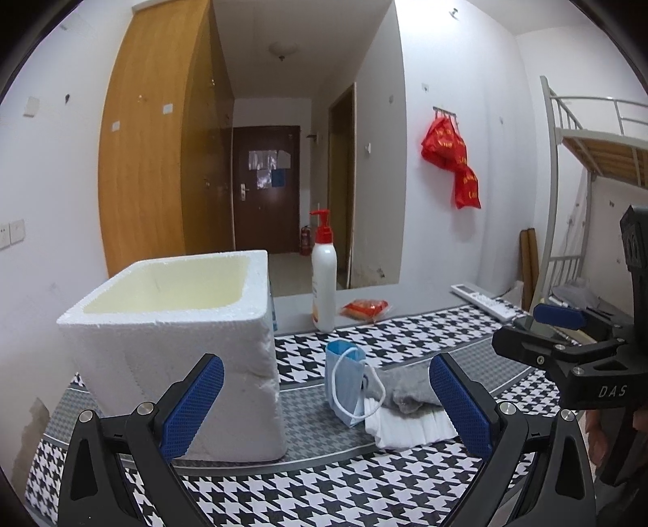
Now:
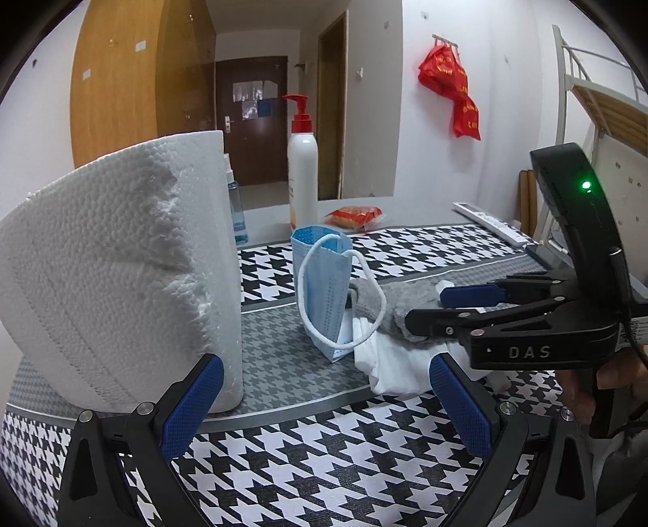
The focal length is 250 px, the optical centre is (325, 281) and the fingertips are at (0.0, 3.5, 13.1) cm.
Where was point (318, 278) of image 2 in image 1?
[342, 375]
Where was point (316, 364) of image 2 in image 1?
[338, 429]
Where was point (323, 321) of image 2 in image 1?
[345, 401]
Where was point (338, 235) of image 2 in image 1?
[356, 347]
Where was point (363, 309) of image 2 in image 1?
[371, 392]
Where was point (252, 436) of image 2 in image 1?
[294, 476]
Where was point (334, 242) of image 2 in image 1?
[354, 353]
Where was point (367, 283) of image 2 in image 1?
[373, 375]
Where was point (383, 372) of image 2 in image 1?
[384, 433]
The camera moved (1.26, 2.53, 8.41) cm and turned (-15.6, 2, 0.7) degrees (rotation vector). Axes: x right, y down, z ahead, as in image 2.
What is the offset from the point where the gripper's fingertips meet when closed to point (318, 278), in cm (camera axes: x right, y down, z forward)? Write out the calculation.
In image 1: (342, 375)
Lens distortion: too large to triangulate
Depth: about 15.1 cm
Right of the camera = (x - centre x) * depth / focal length = (318 - 325) * 15.1 / 250 = -0.4 cm
Down from the camera = (y - centre y) * depth / focal length = (278 - 281) * 15.1 / 250 = -0.2 cm
From the fingertips = (right, down, depth) - fingertips = (-0.4, -0.2, 15.1) - (0.0, 3.5, 13.1) = (-0.4, -3.7, 2.0) cm
Between the fingers? no
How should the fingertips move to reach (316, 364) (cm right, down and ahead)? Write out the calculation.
In image 1: (338, 429)
Lens distortion: too large to triangulate
Depth: about 18.2 cm
Right of the camera: about -0.7 cm
Down from the camera: about 6.3 cm
From the fingertips = (right, down, depth) - fingertips = (-0.7, 6.3, 18.2) - (0.0, 3.5, 13.1) = (-0.7, 2.8, 5.1) cm
Between the fingers? no
